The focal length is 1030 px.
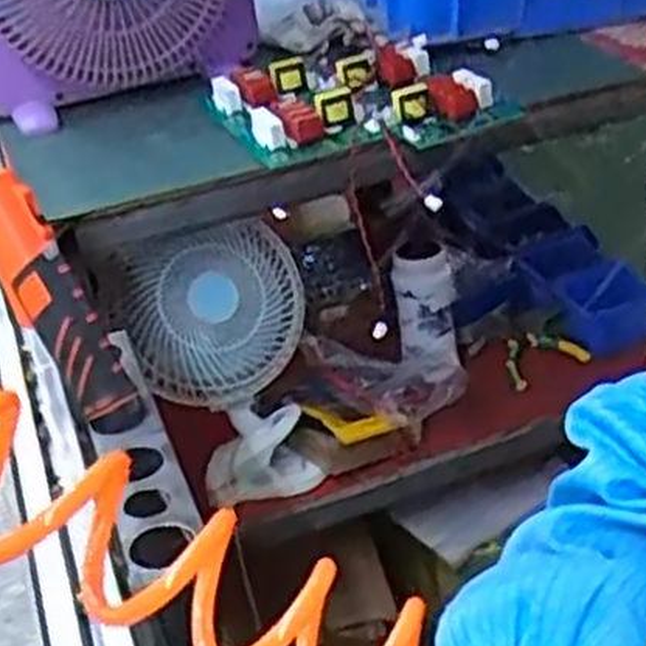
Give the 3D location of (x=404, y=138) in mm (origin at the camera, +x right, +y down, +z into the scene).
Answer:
(76, -171, 964)

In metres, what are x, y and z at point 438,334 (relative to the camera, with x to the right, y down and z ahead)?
(0.144, 0.014, 1.275)

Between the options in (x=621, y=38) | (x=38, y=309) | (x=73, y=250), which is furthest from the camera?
(x=621, y=38)

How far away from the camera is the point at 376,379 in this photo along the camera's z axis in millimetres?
1180

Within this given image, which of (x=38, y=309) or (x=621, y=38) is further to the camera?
(x=621, y=38)

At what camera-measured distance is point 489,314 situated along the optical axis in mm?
1374

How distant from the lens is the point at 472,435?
4.136ft

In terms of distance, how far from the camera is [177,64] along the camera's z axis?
1.087 m

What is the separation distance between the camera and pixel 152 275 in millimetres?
1014

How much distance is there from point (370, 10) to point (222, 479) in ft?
1.810

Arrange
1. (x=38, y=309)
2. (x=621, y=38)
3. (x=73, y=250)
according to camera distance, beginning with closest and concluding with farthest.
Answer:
(x=38, y=309) → (x=73, y=250) → (x=621, y=38)

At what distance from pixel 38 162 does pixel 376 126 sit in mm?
336

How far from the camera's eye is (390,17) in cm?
114.4

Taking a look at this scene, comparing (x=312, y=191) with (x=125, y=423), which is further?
(x=312, y=191)

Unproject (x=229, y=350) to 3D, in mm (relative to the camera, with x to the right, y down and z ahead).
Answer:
(-97, 29, 1081)

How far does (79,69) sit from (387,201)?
57.0 centimetres

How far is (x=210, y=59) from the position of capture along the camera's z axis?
3.526 ft

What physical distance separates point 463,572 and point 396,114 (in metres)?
0.617

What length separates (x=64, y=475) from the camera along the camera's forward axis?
670mm

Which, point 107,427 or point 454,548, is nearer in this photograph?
point 107,427

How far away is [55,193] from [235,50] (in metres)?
0.261

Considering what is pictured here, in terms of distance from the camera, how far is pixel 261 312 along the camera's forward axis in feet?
3.578

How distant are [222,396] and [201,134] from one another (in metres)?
0.273
